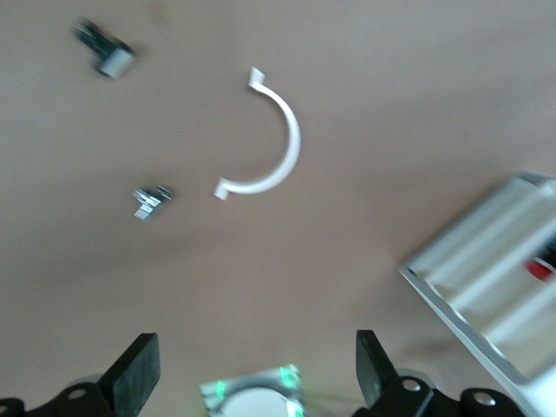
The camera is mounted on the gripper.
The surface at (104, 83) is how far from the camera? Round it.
0.46 metres
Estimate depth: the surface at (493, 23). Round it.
0.50 metres
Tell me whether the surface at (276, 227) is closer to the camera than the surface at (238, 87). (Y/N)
N
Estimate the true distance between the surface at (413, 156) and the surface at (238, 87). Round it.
0.30 metres
